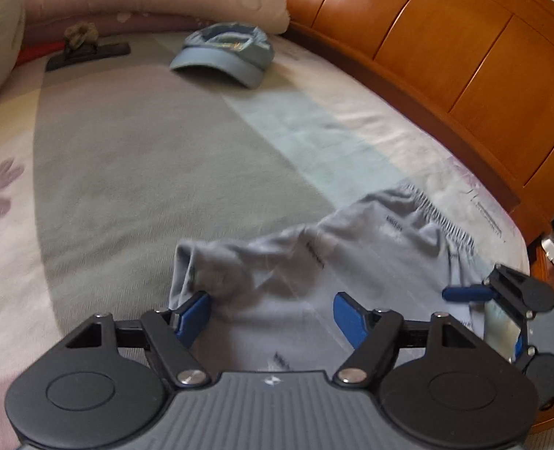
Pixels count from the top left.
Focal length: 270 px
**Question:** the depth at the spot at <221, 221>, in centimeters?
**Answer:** 20

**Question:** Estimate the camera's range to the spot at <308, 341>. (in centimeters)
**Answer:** 16

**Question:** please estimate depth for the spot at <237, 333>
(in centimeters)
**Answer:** 14

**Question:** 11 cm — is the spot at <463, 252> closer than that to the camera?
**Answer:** Nope.

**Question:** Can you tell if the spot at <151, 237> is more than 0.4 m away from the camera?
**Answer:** Nope.

